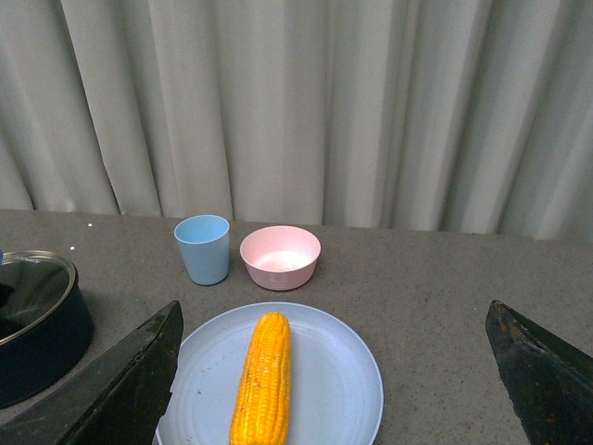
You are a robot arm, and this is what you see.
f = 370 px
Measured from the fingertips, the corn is 264 mm away.
